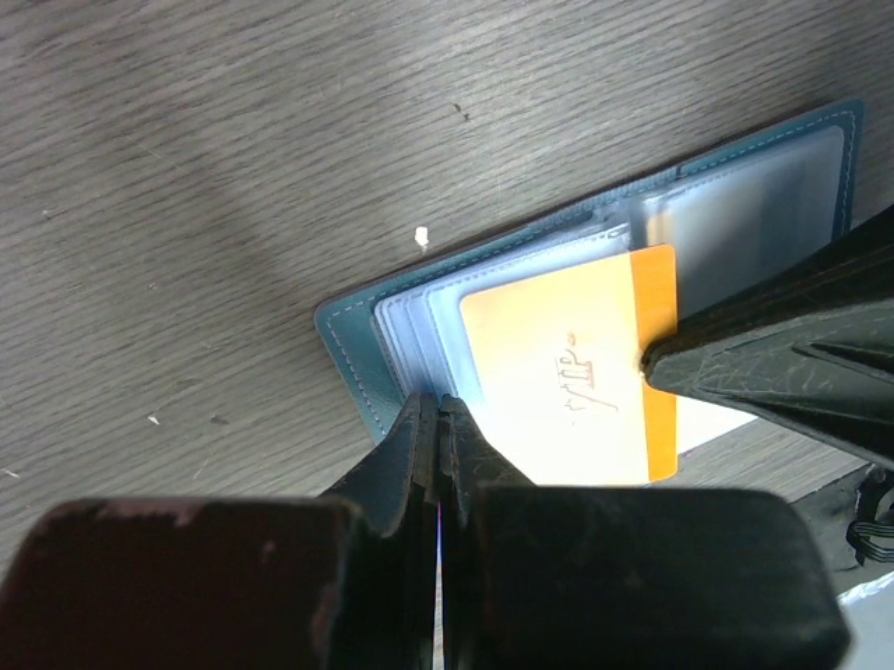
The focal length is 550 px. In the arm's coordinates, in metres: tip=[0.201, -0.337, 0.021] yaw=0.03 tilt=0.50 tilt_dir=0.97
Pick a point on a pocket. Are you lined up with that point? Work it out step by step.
Pocket: pixel (450, 318)
Where the gripper would land: (428, 391)
Gap right in the picture ≈ 0.005 m
Gap up in the picture ≈ 0.025 m
Picture right, in the arm's axes = (cos(yaw), sin(yaw)) = (cos(0.03), sin(0.03)) = (1.000, 0.030)
Picture up, in the arm's axes = (-sin(yaw), cos(yaw)) = (-0.030, 1.000)
Move = gap right * picture right + gap up * picture up = 0.005 * (1.000, 0.030) + 0.025 * (-0.030, 1.000) = (0.004, 0.025) m
New position = tip + move = (0.201, -0.337) + (0.004, 0.025) = (0.205, -0.312) m
Distance to move = sqrt(0.004^2 + 0.025^2) = 0.025 m
Lined up (within 0.02 m)? 0.025 >= 0.02, so no
